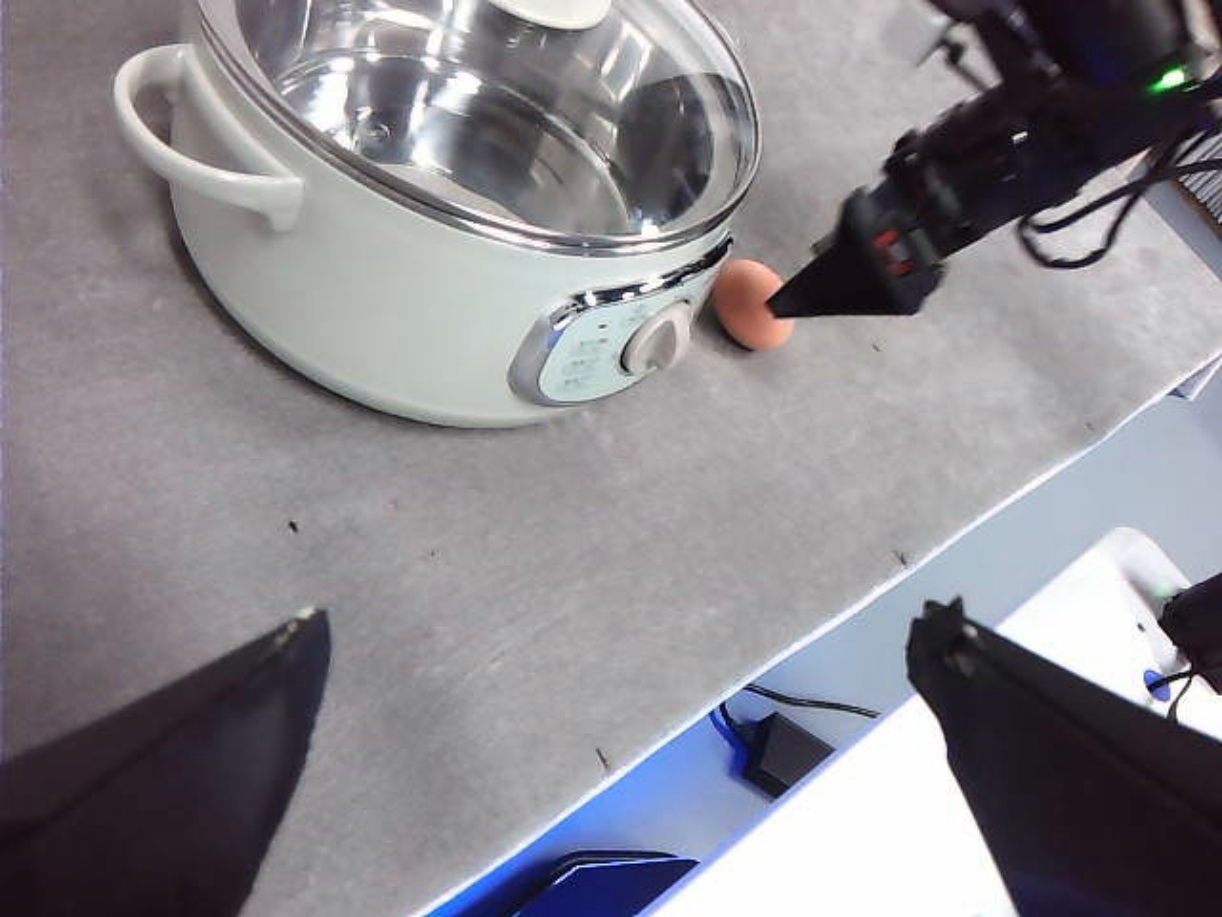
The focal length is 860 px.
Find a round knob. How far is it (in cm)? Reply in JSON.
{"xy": [659, 344], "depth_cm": 37.4}
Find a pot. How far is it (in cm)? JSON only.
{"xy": [558, 182], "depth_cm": 45.2}
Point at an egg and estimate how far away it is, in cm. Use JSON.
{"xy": [745, 285], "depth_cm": 50.5}
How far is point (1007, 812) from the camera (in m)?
0.109
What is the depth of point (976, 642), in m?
0.115
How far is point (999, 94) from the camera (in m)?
0.375
